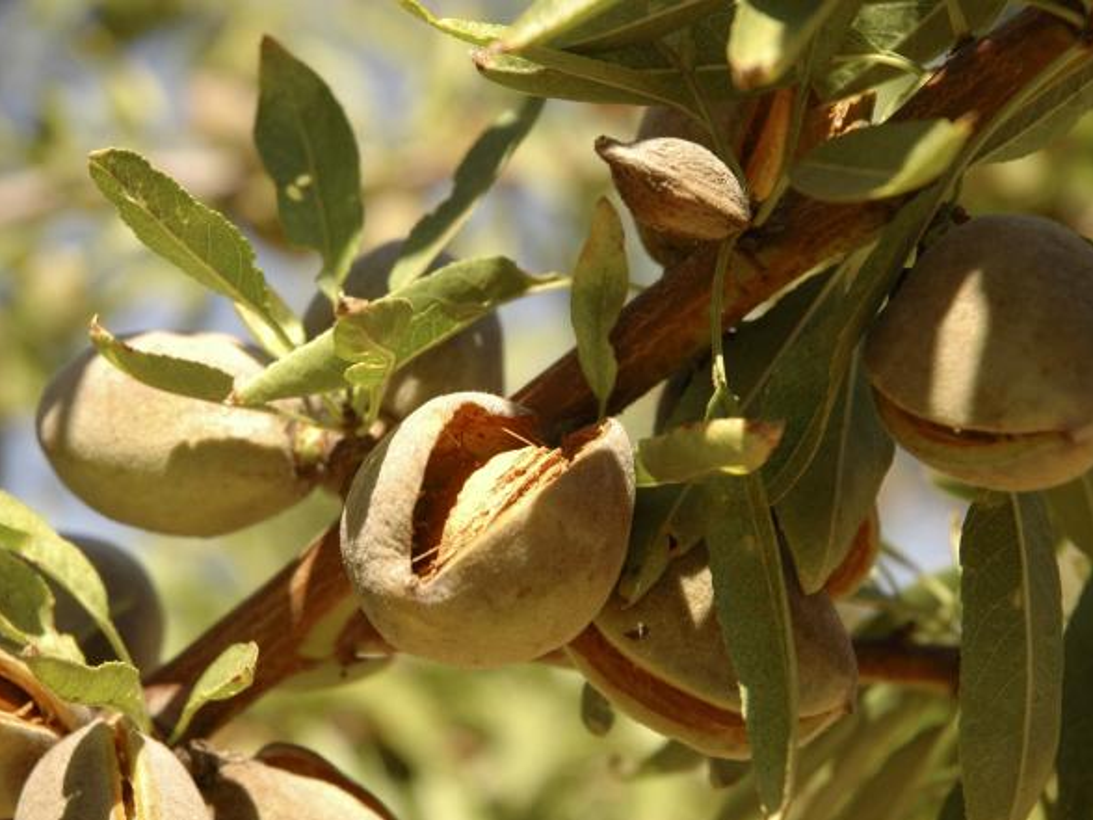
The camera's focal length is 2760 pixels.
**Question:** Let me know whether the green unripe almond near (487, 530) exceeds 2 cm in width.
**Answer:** Yep

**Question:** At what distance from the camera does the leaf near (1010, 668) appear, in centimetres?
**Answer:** It's 36.8 cm away.

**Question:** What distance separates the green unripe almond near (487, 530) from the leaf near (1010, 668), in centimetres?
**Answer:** About 7.6 cm, straight-line.

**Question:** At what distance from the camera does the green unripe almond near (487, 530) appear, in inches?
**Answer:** The camera is 13.6 in from the green unripe almond near (487, 530).

